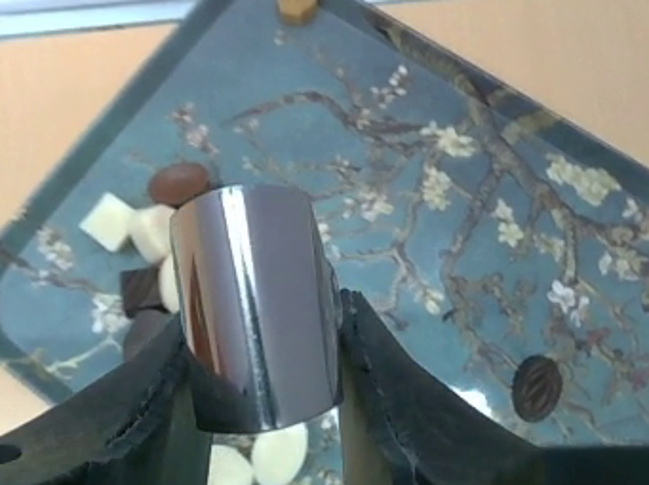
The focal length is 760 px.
The axial distance from the jaws to the chocolate @ (x=539, y=379) is 0.109 metres.
Moving straight along its axis, the tool tip reaches the level of the tray @ (x=501, y=236) after 0.193 metres.
The left/right gap between the gripper fingers and the tray @ (x=501, y=236) measures 0.122 metres right.
The side-to-side move that centers the gripper on the chocolate @ (x=539, y=379) is 0.132 metres right.
